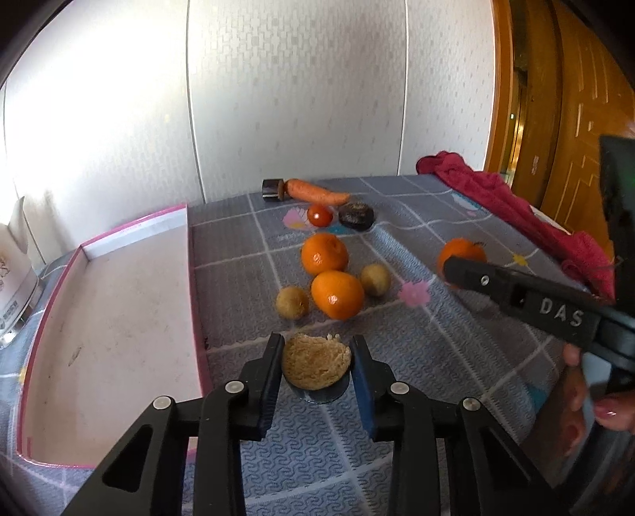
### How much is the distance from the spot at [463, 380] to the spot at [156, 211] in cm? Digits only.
46

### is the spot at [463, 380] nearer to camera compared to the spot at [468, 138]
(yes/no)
yes

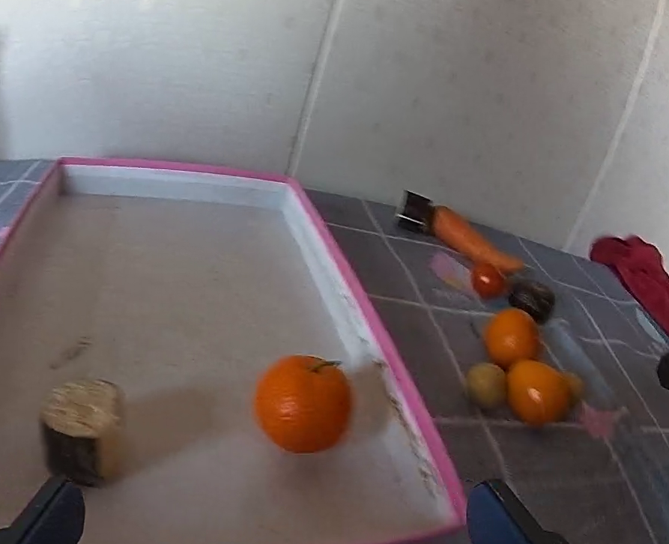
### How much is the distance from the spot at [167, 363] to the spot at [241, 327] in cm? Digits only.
5

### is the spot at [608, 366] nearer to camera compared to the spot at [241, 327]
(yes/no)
no

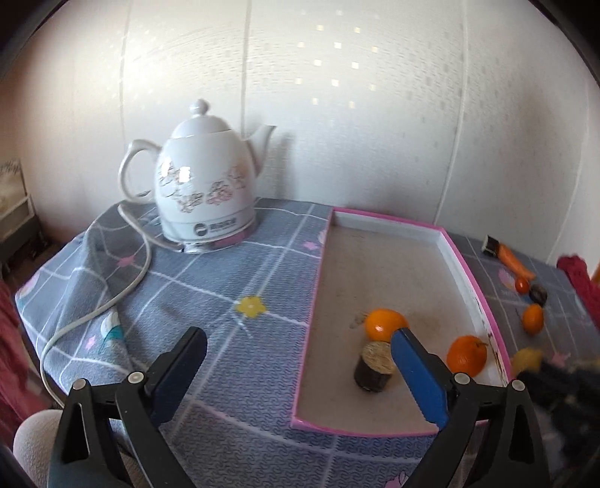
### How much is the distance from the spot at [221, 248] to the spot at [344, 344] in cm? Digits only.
20

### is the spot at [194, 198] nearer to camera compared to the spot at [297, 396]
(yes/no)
no

